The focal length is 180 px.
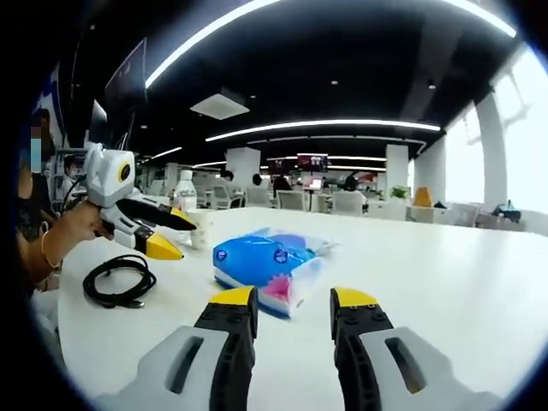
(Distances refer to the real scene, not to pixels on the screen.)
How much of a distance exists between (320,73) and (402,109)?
2157 mm

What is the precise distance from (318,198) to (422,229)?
9.912ft

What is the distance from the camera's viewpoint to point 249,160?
5.34m

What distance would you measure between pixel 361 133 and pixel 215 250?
5602mm

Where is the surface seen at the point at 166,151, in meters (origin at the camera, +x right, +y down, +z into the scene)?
(-4.231, -1.919, 4.921)

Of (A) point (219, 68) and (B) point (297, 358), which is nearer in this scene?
(B) point (297, 358)

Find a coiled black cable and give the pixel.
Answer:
(115, 279)

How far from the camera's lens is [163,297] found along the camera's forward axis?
0.568 feet

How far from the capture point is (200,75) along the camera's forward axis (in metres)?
2.43

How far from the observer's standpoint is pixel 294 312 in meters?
0.19

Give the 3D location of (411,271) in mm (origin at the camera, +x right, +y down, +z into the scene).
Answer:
(238, 124, 285)

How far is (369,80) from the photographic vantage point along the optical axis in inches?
99.83

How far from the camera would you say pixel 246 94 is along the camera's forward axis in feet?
10.99

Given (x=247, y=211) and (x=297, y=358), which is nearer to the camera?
(x=297, y=358)

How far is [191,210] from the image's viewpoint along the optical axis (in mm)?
380

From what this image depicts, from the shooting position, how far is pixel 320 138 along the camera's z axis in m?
5.31

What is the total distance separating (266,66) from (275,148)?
3070mm
